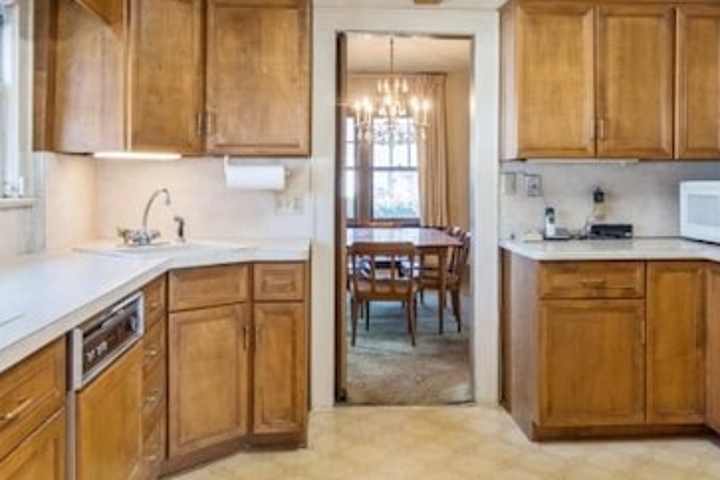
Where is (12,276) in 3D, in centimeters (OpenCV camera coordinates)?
(-116, 12, 224)

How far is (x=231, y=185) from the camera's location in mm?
3410

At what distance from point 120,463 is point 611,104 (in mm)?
2776

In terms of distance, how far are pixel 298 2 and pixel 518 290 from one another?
187 cm

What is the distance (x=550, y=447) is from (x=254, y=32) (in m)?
2.47

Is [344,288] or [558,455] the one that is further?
[344,288]

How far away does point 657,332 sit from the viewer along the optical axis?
3.20 meters

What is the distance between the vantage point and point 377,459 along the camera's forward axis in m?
3.07

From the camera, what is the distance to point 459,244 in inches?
208

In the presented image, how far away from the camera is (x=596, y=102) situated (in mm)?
3348

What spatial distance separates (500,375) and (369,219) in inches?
163

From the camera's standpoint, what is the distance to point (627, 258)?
10.3 feet

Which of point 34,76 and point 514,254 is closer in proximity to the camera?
point 34,76

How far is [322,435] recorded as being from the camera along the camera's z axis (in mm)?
3339

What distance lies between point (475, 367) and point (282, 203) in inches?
56.4

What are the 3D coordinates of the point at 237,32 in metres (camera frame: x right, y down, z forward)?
(-0.62, -1.05, 3.25)

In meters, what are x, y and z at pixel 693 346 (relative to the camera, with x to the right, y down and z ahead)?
(1.61, 0.50, 3.22)

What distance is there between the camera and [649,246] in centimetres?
335

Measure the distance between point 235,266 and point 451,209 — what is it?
5044mm

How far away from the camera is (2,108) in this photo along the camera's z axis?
9.18ft
